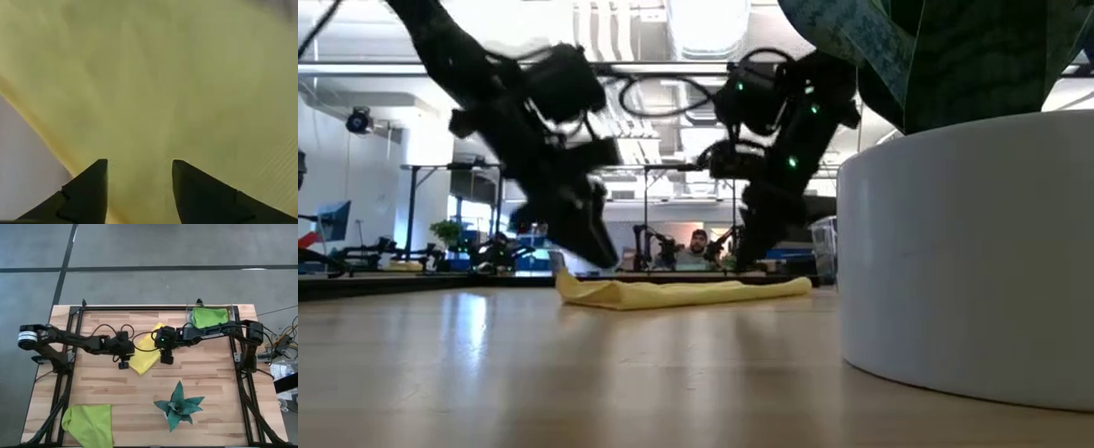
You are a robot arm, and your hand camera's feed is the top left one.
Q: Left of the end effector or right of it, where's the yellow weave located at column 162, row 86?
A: right
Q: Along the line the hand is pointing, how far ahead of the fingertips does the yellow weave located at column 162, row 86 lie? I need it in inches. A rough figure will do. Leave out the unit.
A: 2
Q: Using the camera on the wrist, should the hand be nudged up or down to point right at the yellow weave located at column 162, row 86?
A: up
